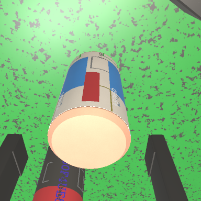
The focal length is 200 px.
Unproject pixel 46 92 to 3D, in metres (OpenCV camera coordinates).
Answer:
(-0.074, -0.010, 0.273)

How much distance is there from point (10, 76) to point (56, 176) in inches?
5.54

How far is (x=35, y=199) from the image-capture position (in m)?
0.199

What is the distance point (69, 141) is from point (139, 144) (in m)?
0.196

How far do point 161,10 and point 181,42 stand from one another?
0.045 meters

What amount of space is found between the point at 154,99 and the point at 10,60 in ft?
0.639

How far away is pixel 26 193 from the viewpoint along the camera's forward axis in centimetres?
40.2

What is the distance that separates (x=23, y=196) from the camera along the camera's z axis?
16.17 inches

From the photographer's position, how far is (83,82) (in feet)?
0.565

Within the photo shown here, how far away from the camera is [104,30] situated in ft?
0.744

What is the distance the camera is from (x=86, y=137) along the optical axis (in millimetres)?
152

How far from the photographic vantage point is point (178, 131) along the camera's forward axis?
0.310 meters

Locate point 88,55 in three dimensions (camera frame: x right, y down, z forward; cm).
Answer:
(-1.3, -5.0, 22.5)

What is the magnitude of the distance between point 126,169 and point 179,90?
0.577 feet

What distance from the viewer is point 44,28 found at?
226mm

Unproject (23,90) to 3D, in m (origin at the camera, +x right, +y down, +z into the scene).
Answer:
(-0.104, -0.014, 0.270)

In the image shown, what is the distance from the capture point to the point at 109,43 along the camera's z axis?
235 mm
